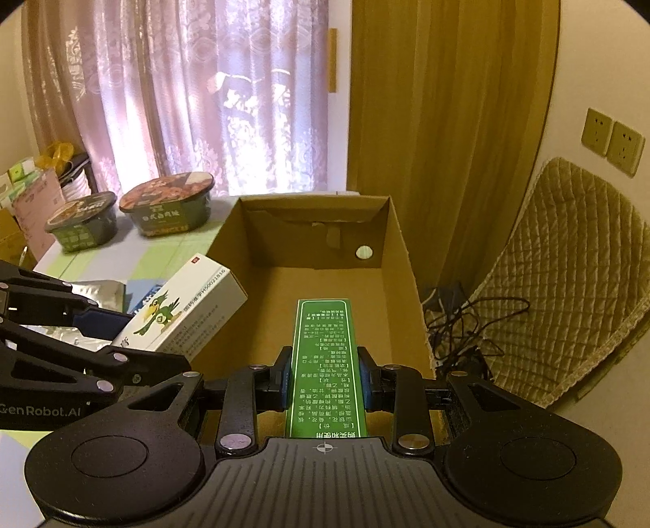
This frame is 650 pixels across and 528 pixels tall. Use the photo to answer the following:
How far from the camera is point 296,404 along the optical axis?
0.335 ft

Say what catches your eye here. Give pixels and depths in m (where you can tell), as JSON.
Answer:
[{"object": "green box", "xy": [325, 358], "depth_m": 0.121}, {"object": "parrot box", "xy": [183, 312], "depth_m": 0.151}, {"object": "cardboard box", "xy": [399, 268]}, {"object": "quilted chair", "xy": [568, 276], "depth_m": 0.465}]

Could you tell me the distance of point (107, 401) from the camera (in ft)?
0.267

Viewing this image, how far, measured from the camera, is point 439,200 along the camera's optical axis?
0.699 metres

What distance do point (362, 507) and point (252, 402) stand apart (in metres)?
0.043

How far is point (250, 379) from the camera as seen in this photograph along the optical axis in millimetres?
88

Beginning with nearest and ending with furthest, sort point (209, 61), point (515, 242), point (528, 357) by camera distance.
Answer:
point (528, 357), point (515, 242), point (209, 61)

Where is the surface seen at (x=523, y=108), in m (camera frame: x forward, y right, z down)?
(0.516, 0.471, -0.407)

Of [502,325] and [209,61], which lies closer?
[502,325]

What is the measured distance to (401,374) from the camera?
0.308 feet

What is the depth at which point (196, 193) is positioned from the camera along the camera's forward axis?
508 mm

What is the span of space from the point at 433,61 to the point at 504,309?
1.968ft

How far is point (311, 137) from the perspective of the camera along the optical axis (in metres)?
1.354

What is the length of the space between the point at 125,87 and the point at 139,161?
427mm

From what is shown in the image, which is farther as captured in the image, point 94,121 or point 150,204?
point 94,121

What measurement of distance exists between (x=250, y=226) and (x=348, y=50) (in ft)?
1.445

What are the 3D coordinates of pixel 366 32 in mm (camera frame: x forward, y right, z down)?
(434, 82, -476)

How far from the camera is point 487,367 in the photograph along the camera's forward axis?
662 millimetres
